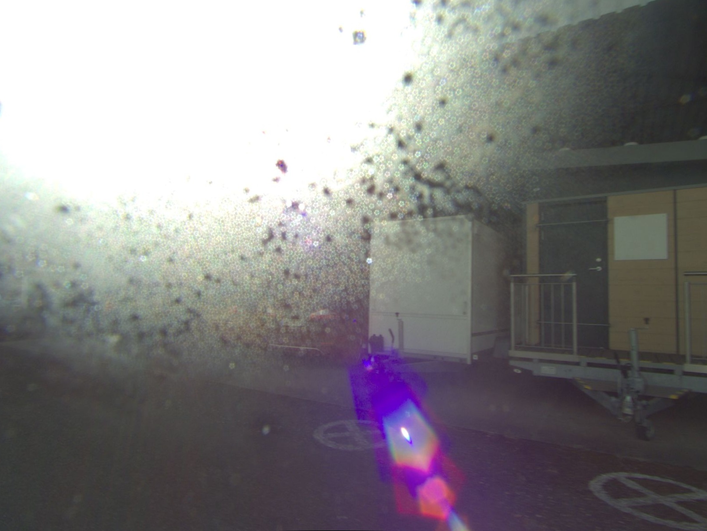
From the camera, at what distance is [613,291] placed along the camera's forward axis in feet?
19.3

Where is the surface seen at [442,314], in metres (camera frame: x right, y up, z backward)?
(1.22, -0.65, -6.02)

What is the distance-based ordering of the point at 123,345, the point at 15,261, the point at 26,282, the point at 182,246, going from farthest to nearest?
1. the point at 182,246
2. the point at 15,261
3. the point at 26,282
4. the point at 123,345

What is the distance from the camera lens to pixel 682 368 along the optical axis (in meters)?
4.62

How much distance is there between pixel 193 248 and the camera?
80.3 feet

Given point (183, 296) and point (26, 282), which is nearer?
point (183, 296)

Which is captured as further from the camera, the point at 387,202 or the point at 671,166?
the point at 387,202

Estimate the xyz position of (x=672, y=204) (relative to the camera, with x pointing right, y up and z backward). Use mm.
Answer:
(3920, 717, -5593)

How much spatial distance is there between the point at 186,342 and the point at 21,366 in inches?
154

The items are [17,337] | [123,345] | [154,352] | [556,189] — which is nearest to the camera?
[556,189]

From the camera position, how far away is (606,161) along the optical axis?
569cm

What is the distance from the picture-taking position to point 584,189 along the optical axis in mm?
6100

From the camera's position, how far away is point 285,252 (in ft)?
80.5

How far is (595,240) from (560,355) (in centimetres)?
181

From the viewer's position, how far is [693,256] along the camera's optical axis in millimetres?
5454

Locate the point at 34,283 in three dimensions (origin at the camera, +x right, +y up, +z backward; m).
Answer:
(-9.82, -0.53, -12.81)

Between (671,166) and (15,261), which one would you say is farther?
(15,261)

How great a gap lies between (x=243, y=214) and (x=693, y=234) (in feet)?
55.6

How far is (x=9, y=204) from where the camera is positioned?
20.3m

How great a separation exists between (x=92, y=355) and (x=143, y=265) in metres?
2.91

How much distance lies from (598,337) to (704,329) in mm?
1080

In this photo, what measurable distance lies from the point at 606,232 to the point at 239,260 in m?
22.9

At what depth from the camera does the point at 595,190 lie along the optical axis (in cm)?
602
